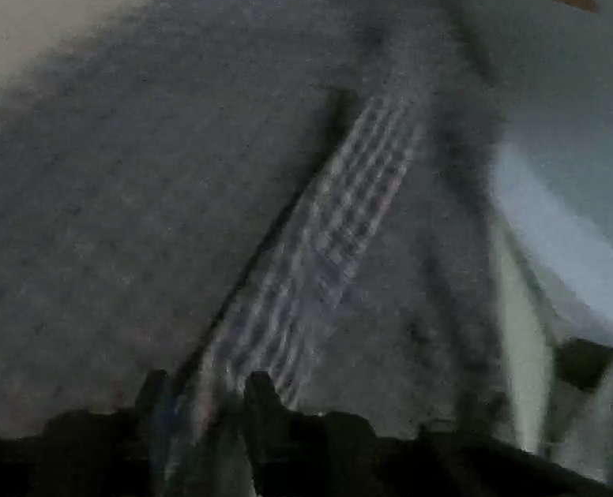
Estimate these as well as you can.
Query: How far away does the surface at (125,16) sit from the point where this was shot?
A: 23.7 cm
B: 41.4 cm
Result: A
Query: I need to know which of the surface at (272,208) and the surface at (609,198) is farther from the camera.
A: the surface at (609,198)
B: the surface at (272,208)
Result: A
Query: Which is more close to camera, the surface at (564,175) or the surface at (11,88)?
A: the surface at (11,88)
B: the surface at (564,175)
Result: A
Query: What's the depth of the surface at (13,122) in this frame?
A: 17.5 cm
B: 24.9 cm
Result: A
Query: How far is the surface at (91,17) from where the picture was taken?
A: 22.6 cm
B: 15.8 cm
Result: A
